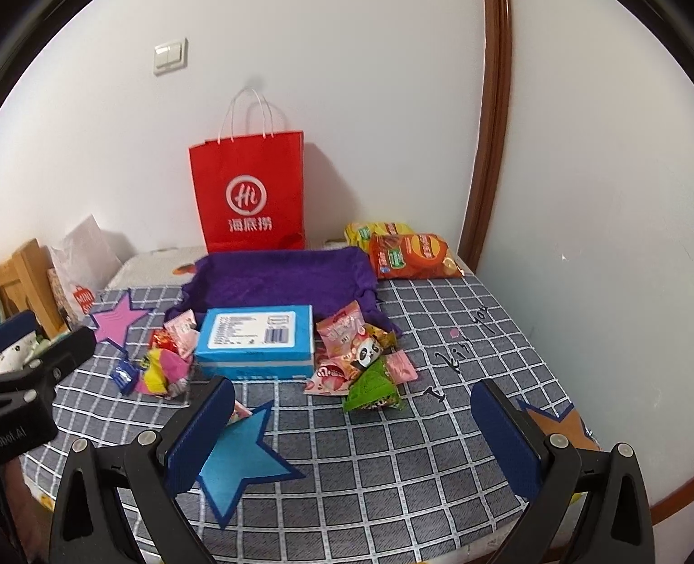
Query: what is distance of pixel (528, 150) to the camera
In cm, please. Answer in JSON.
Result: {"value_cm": 49.5}
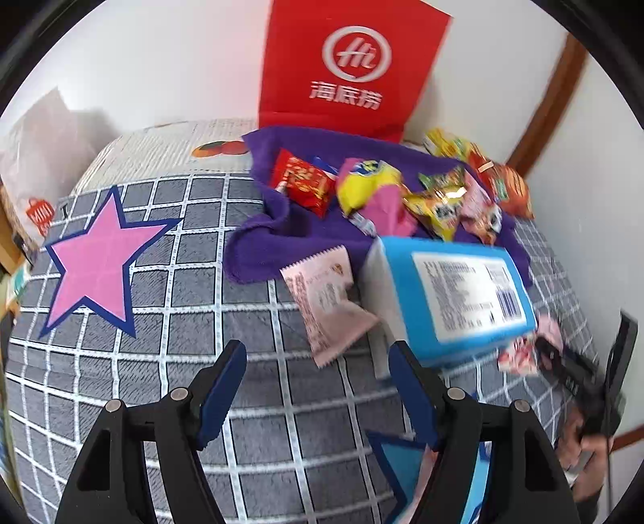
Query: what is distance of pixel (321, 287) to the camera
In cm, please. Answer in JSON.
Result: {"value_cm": 16.3}
